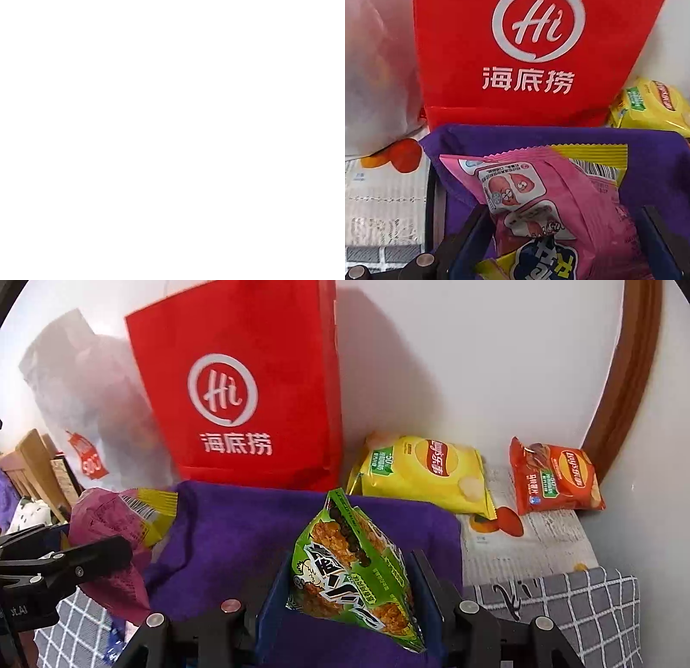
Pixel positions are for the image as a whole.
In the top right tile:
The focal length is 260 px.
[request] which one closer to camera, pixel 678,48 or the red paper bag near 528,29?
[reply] red paper bag near 528,29
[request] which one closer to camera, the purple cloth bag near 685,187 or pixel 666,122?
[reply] purple cloth bag near 685,187
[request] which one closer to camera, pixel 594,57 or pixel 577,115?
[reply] pixel 594,57
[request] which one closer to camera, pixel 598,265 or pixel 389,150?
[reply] pixel 598,265
